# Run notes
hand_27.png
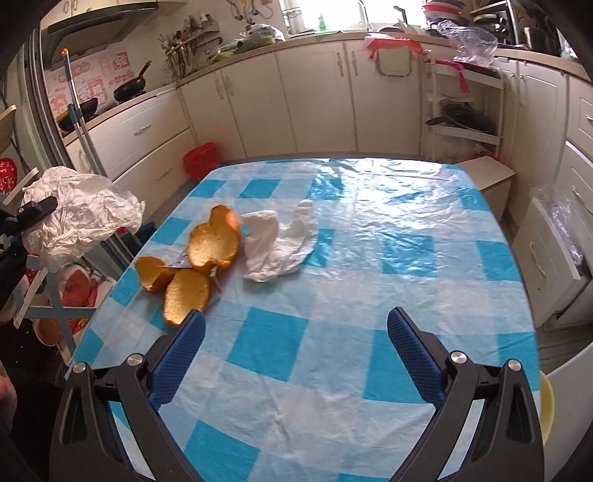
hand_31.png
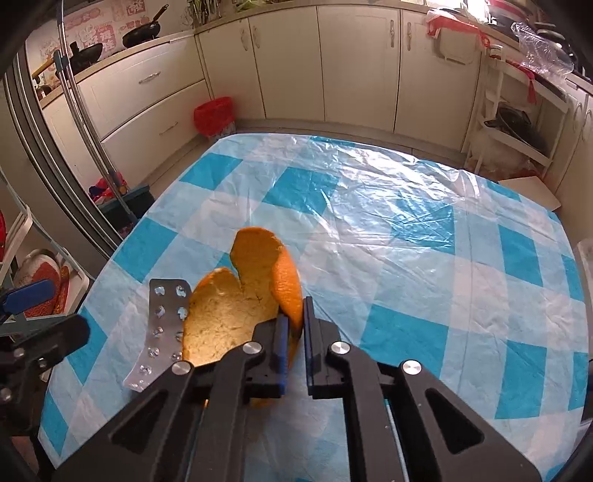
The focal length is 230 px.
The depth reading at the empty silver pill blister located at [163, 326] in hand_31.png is 13 centimetres.
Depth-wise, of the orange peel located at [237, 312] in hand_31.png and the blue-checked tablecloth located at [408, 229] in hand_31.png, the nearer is the orange peel.
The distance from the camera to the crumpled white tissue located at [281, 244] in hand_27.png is 24 centimetres.
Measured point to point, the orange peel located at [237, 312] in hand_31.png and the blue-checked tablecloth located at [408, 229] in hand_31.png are 14 centimetres apart.
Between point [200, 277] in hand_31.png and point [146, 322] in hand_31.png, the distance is 6 centimetres.
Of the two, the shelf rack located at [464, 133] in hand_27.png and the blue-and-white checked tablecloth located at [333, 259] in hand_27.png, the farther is the shelf rack.
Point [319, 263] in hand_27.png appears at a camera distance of 22 centimetres.
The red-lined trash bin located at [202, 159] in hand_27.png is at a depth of 129 centimetres.
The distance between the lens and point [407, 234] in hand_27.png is 23 centimetres.
